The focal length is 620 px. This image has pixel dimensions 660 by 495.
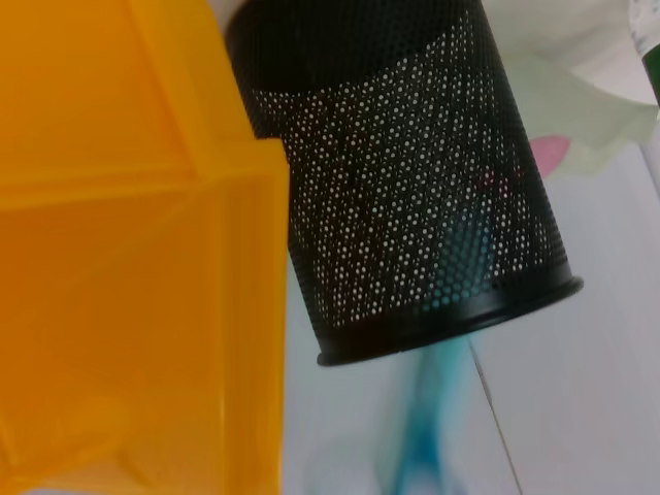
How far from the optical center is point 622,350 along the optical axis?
0.622 m

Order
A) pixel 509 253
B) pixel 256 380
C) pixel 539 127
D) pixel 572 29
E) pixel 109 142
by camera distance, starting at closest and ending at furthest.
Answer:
pixel 109 142, pixel 256 380, pixel 509 253, pixel 539 127, pixel 572 29

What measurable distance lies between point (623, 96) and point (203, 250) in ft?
0.833

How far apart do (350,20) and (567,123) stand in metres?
0.133

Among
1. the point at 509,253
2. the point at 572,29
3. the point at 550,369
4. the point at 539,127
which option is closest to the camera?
the point at 509,253

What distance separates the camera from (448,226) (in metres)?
0.161

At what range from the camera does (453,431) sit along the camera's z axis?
46.4 centimetres

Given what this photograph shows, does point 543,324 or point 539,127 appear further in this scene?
point 543,324

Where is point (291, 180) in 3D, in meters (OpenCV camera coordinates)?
(-0.013, -0.019, 0.175)

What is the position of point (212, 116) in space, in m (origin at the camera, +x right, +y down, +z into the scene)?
(-0.021, -0.022, 0.106)

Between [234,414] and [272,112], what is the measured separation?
8.8cm

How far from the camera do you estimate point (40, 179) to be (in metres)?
0.088

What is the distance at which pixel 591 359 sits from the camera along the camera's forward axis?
589 mm

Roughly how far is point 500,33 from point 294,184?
13.5 cm

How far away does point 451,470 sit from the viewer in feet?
1.487

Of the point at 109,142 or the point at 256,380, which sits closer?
the point at 109,142

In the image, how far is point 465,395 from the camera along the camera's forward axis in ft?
1.577

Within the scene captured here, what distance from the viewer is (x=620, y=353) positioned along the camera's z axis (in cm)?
61.9

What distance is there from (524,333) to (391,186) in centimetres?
41.7

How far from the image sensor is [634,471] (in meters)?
0.584

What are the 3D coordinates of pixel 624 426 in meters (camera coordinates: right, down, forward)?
(0.270, 0.167, 0.592)

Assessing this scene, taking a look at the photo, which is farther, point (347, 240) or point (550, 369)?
point (550, 369)

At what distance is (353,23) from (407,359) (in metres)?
0.323
